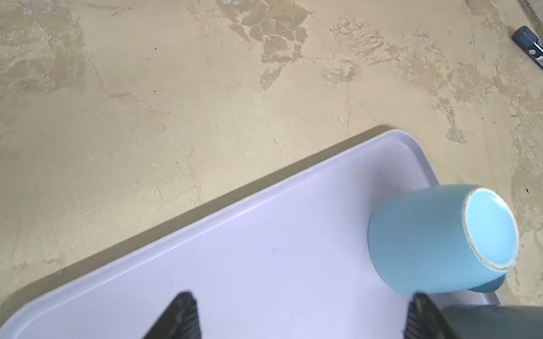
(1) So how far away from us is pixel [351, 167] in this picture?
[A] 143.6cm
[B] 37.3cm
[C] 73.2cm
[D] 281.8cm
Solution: B
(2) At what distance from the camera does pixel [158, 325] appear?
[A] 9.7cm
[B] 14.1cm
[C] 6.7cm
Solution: A
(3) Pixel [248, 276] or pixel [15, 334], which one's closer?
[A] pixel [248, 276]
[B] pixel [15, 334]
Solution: B
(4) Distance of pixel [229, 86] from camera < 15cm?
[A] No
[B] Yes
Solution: A
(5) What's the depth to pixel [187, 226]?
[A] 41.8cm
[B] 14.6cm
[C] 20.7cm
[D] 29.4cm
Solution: D
